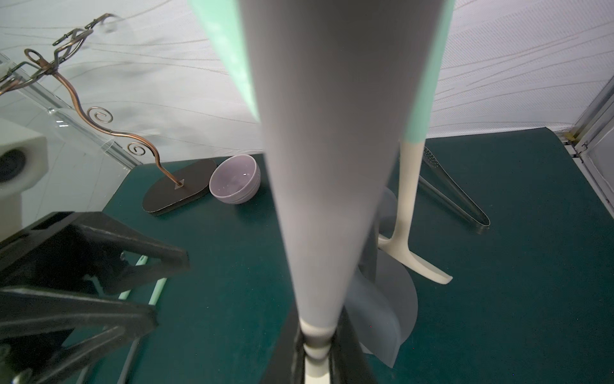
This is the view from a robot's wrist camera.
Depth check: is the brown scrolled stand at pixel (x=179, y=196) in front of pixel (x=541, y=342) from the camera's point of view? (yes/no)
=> no
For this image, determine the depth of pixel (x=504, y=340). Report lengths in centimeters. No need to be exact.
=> 28
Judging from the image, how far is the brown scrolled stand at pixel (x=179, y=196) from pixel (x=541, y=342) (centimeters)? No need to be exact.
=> 72
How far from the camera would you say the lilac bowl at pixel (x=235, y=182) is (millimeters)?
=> 520
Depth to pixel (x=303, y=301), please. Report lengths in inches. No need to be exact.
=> 3
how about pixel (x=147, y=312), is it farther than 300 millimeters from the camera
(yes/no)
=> no
